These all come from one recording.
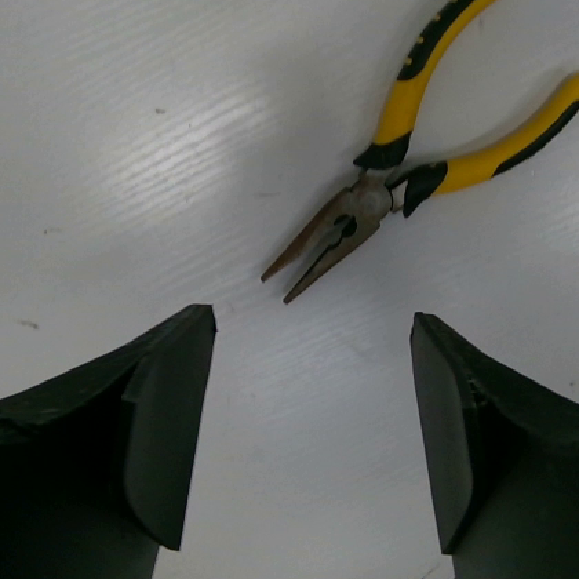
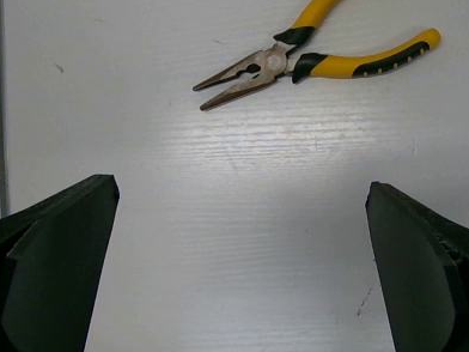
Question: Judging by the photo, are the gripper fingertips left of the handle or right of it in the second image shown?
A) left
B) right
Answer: A

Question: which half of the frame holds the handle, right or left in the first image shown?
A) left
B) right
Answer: B

